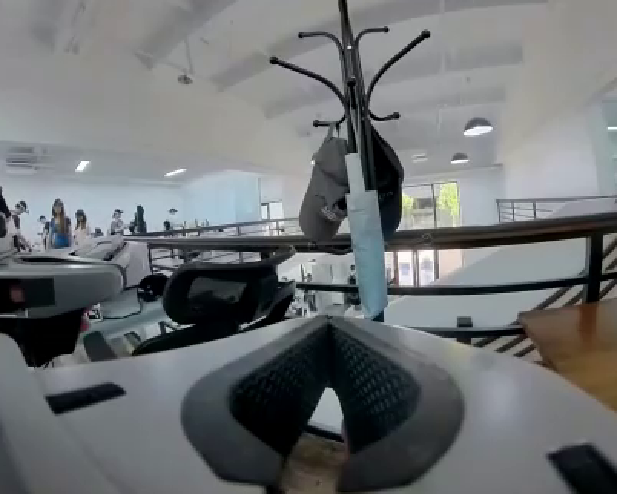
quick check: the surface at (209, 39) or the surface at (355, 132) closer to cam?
Between the surface at (209, 39) and the surface at (355, 132), the one closer to the camera is the surface at (355, 132).

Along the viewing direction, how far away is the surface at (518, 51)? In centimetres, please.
From the viewpoint of this photo, the surface at (518, 51) is 208 centimeters away.

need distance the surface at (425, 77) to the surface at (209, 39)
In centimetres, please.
The actual distance between the surface at (425, 77) and the surface at (209, 39) is close to 374 centimeters.

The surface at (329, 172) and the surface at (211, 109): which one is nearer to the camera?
The surface at (329, 172) and the surface at (211, 109) differ in depth, and the closer of them is the surface at (329, 172).

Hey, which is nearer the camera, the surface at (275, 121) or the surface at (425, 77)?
Checking the surface at (275, 121) against the surface at (425, 77), the one with less depth is the surface at (425, 77).

